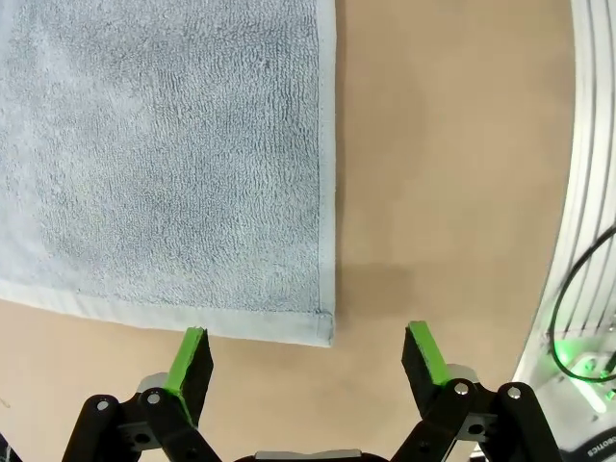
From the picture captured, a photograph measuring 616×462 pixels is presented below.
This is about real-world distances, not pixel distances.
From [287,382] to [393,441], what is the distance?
93mm

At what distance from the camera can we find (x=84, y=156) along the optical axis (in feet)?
0.505

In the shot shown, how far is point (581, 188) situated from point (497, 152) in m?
0.232

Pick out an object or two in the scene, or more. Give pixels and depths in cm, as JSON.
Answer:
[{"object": "towel", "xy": [165, 144], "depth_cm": 15.0}]

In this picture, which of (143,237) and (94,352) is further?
(94,352)

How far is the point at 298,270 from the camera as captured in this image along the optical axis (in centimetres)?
16.7

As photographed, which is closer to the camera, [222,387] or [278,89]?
[278,89]

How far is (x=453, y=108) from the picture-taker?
0.443ft

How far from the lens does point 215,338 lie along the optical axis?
18.6cm

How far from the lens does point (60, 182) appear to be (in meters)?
0.160

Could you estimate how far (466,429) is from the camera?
0.293ft

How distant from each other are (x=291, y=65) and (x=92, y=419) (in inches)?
5.80

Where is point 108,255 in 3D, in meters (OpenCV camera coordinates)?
(-0.110, 0.010, 0.173)

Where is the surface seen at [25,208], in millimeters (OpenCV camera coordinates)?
(-175, -18, 167)

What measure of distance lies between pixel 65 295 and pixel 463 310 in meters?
0.240

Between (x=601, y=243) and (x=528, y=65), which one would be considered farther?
(x=601, y=243)

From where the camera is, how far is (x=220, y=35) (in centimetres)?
13.1

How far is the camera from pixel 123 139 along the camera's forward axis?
150 millimetres
